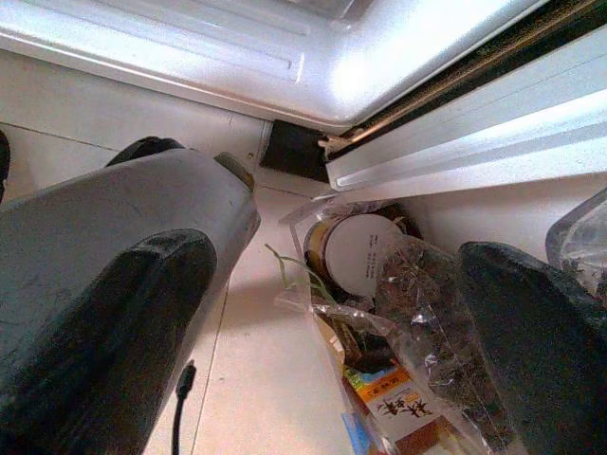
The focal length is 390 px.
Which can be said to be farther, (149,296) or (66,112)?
(66,112)

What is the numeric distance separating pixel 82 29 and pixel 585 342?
507 mm

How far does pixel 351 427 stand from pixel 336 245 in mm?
273

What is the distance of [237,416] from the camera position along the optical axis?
1.869 ft

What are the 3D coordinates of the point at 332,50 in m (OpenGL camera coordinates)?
(0.035, 0.212, -0.470)

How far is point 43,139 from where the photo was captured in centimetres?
49.1

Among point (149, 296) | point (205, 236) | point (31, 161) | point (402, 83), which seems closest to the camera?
point (149, 296)

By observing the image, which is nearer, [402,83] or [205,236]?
[205,236]

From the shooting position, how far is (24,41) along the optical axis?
0.41 meters

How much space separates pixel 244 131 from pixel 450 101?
0.35 meters

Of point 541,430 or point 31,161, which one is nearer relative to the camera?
point 541,430

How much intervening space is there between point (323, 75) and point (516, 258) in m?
0.44

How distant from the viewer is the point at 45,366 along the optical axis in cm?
5.4

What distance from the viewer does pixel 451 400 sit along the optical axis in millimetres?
389

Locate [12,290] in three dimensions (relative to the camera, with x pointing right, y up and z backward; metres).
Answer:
(-0.065, -0.015, -0.085)

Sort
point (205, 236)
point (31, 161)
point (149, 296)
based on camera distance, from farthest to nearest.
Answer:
point (31, 161) > point (205, 236) > point (149, 296)

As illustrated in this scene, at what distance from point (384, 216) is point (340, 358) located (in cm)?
21.4

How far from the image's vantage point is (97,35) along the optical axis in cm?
42.0

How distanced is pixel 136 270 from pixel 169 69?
43.4cm

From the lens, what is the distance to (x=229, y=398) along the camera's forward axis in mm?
568

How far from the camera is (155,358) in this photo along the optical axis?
73mm

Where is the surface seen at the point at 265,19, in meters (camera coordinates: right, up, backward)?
(-0.045, 0.239, -0.448)

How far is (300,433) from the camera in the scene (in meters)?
0.58
